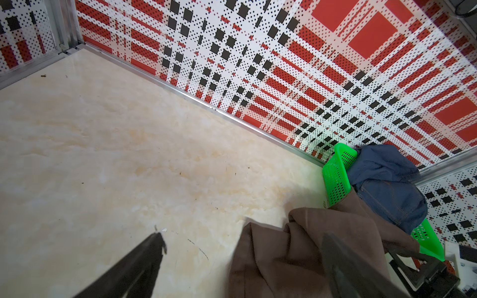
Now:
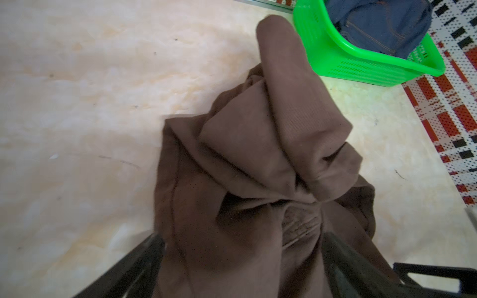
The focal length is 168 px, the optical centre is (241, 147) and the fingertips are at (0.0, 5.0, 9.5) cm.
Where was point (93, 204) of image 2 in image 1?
[174, 278]
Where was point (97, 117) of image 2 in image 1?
[194, 209]
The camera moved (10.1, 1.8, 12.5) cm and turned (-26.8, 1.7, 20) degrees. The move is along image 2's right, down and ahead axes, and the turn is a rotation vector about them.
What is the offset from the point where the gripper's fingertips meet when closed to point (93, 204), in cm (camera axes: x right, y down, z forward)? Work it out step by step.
In image 1: (174, 278)
Lens distortion: small
Without the rotation = (174, 278) rotated by (26.8, -1.7, -20) degrees = (210, 193)
Shift in x = 210 - 93 = 117 px
Pixels from centre = 210 - 241 = -31 px
Depth = (focal length × move right - pixels from centre × move ahead) / shift = (168 × 10.1 - (-31) × 12.5) / 117 = (1696.8 - (-387.5)) / 117 = 2084.3 / 117 = 17.8 cm
Right of the camera ≈ -15.7 cm
Down from the camera ≈ 5.7 cm
From the fingertips = (right, down, depth) - fingertips = (-15.7, 5.7, 17.8) - (0.0, 5.0, 9.5) = (-15.7, 0.7, 8.3) cm
If I closed now, would that point be between the fingertips? no
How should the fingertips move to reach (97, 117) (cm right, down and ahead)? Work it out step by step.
In image 1: (194, 209)
Lens distortion: small
Without the rotation = (194, 209) rotated by (26.8, -1.7, -20) degrees = (202, 142)
Shift in x = 202 - 97 = 105 px
Pixels from centre = 202 - 241 = -39 px
Depth = (focal length × move right - pixels from centre × move ahead) / shift = (168 × 10.1 - (-39) × 12.5) / 105 = (1696.8 - (-487.5)) / 105 = 2184.3 / 105 = 20.8 cm
Right of the camera ≈ -17.9 cm
Down from the camera ≈ -3.5 cm
From the fingertips = (right, down, depth) - fingertips = (-17.9, -3.5, 20.8) - (0.0, 5.0, 9.5) = (-17.9, -8.5, 11.3) cm
If I closed now, would that point be between the fingertips? no
